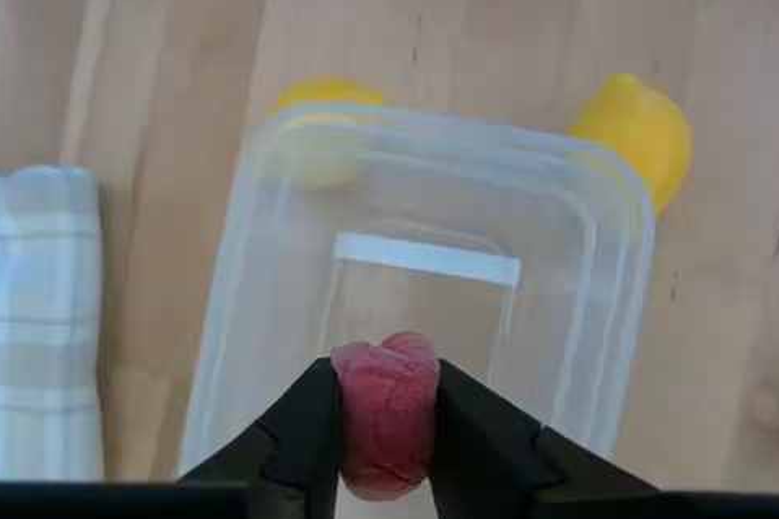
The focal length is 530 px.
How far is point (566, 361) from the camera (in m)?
0.221
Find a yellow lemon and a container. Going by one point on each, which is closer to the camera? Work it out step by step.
Yellow lemon: at (631, 119), depth: about 18.6 cm
Container: at (451, 228), depth: about 22.8 cm
Comparison: 18.6 < 22.8
Closer to the camera: yellow lemon
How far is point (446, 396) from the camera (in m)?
0.088
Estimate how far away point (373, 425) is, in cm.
9.0
